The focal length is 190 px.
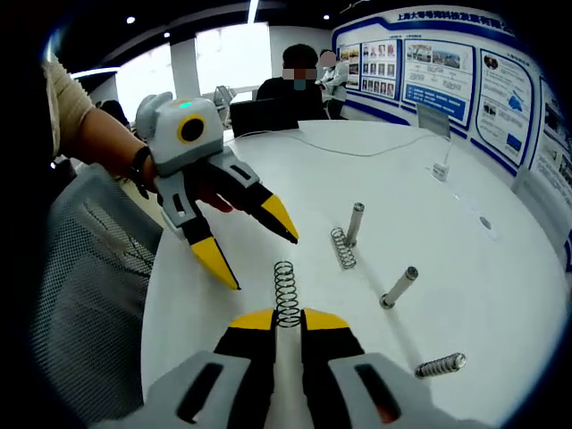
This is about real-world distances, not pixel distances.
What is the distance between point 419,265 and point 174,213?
26.9 centimetres

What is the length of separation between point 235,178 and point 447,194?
0.415 metres

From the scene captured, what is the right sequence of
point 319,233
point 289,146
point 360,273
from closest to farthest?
point 360,273
point 319,233
point 289,146

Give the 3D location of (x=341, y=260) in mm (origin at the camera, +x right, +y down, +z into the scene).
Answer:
(58, 44, 202)

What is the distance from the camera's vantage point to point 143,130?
4.65 inches

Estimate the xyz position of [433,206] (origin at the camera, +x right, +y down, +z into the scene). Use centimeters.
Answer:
(26.3, -2.6, 26.9)

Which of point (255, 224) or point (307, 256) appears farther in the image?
point (255, 224)

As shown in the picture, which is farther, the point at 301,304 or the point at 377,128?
the point at 377,128

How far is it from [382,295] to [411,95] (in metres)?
2.901

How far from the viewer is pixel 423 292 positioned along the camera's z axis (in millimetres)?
161

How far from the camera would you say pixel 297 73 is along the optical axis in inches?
31.14

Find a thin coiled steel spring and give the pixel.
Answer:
(286, 288)

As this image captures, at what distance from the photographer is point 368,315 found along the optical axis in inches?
6.04

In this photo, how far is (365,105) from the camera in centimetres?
289.8

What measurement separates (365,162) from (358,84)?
3746 mm

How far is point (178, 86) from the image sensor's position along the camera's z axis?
2985 mm

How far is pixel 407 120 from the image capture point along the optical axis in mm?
2038

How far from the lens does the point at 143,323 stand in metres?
0.139
